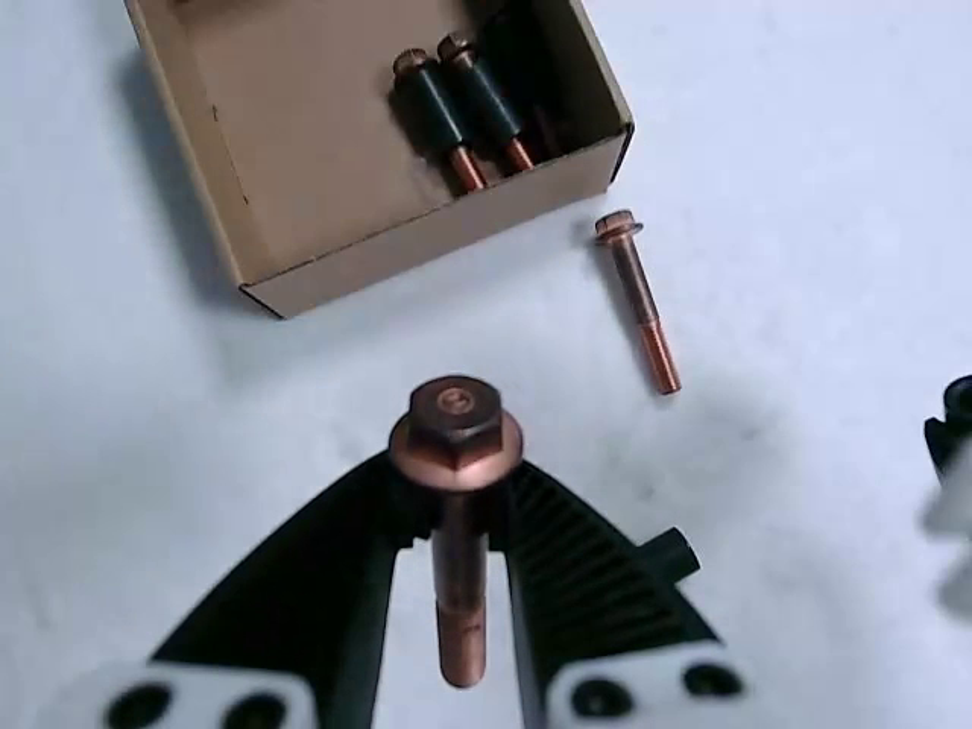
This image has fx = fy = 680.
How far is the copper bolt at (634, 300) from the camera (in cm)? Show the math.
Physical size ≈ 7.6 cm
Opposite edges: (613, 213), (657, 393)
Apparent size = √((657 − 613)² + (393 − 213)²) = 185 px
Depth = focal length × physical size / apparent size = 680 × 7.6 / 185 = 27.9 cm
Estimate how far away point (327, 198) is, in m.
0.297
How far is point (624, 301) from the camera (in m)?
0.288
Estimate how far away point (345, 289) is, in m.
0.283
